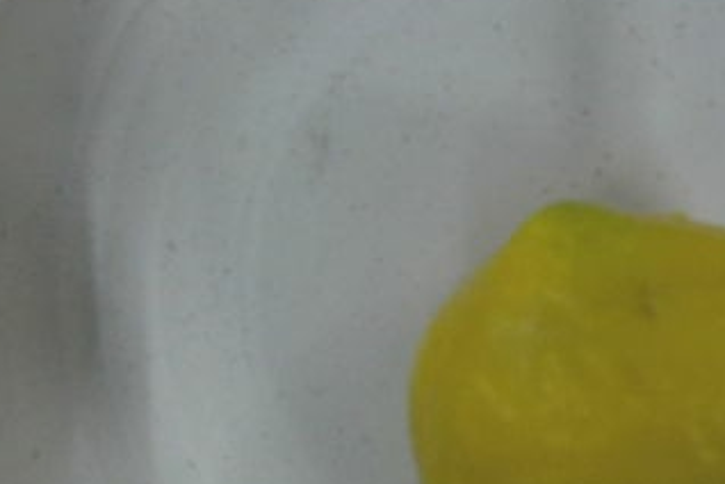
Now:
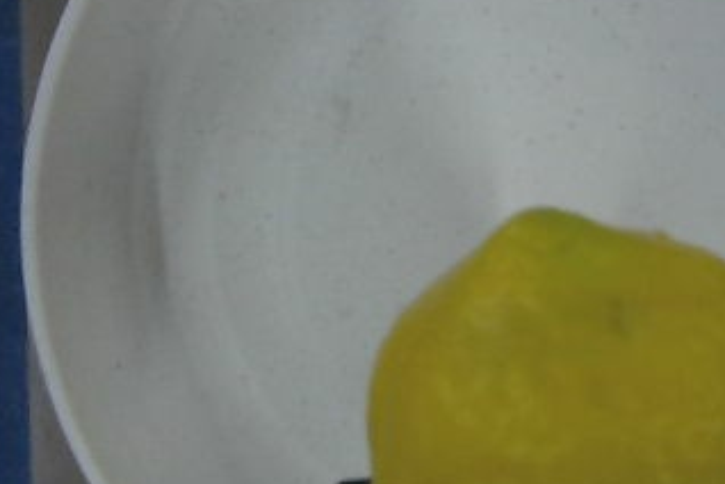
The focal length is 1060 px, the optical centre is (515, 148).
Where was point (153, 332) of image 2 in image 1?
[82, 410]
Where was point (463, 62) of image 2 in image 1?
[470, 91]
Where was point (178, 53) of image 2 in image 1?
[119, 72]
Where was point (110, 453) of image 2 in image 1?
out of view
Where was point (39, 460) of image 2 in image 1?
out of view
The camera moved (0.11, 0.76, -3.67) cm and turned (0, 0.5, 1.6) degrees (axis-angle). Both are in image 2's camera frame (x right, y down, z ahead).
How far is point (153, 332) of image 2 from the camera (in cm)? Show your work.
In image 1: (82, 410)
Lens distortion: small
Without the rotation = (82, 410) rotated by (0, -0.5, -1.6) degrees = (79, 423)
Parallax in y = 423 - 332 = 91 px
Pixels from centre = 423 - 148 = 275 px
Depth = (focal length * move down - pixels from centre * move ahead) / parallax = (1060 * 0.76 - 275 * (-3.67)) / 91 = (805.6 - (-1009.25)) / 91 = 1814.85 / 91 = 19.9 cm
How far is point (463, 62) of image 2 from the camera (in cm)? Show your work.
In image 1: (470, 91)
Lens distortion: small
Without the rotation = (470, 91) rotated by (0, -0.5, -1.6) degrees = (459, 92)
Parallax in y = 92 - 62 = 30 px
Pixels from centre = 92 - 148 = -56 px
Depth = (focal length * move down - pixels from centre * move ahead) / parallax = (1060 * 0.76 - (-56) * (-3.67)) / 30 = (805.6 - 205.52) / 30 = 600.08 / 30 = 20.0 cm
